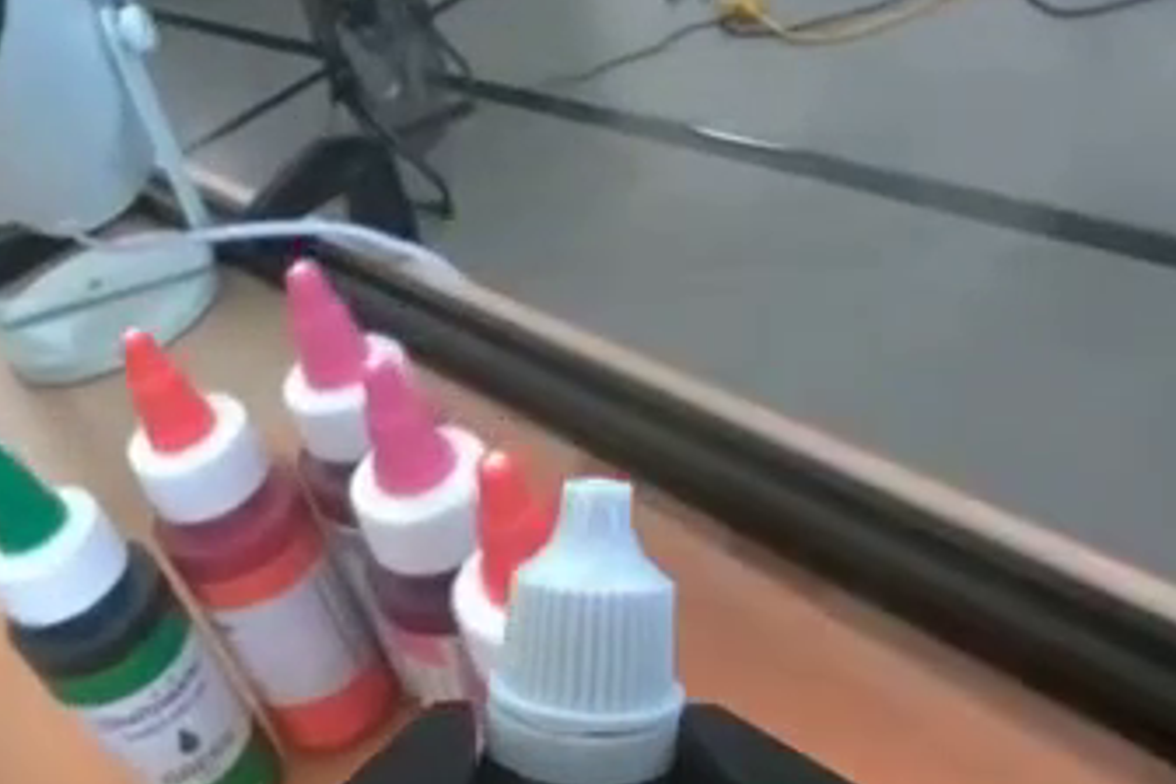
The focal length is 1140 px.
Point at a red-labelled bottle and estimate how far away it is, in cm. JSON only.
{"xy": [239, 540], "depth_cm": 24.4}
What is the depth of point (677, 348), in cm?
179.5
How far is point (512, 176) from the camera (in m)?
2.375
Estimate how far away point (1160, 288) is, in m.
1.598
